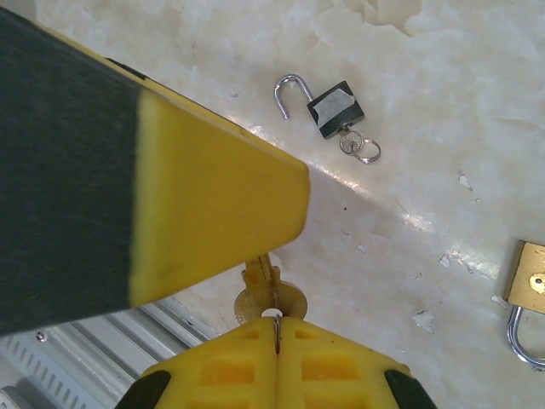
- How far does the camera sit from pixel <463, 213>?
- 220 mm
- How far does the camera sit from pixel <461, 319>?
- 221 mm
- How far does the camera sit from the small dark padlock at <334, 110>?
- 231 mm
